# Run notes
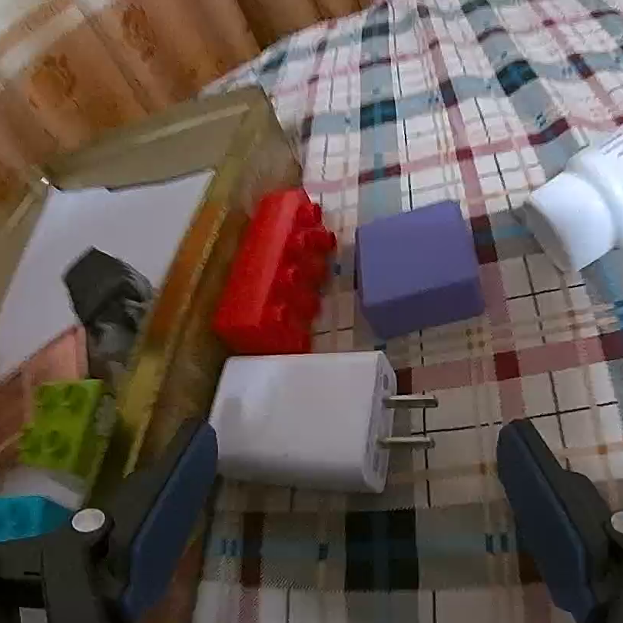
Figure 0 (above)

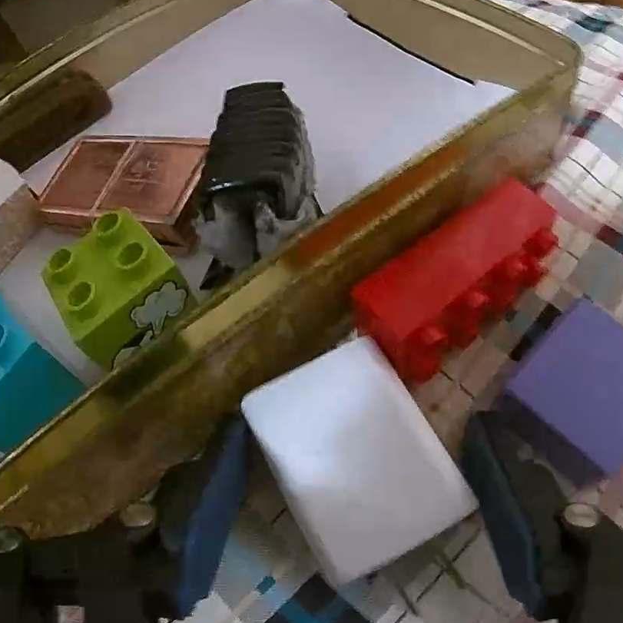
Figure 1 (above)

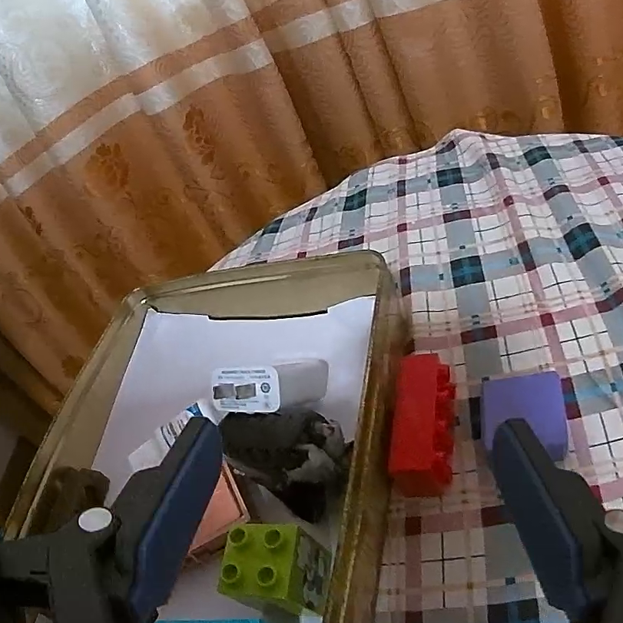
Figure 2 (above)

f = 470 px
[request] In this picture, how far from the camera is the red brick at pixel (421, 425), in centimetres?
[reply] Looks like 20.0 centimeters.
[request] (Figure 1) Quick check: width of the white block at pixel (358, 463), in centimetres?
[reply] 3.7 centimeters, roughly.
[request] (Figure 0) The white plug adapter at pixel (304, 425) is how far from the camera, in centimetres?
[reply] Roughly 12.6 centimeters from the viewpoint.
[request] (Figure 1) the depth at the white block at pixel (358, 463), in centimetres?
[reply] That's 10.2 centimeters.
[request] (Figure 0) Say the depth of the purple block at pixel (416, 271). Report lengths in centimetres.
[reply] Roughly 14.8 centimeters.
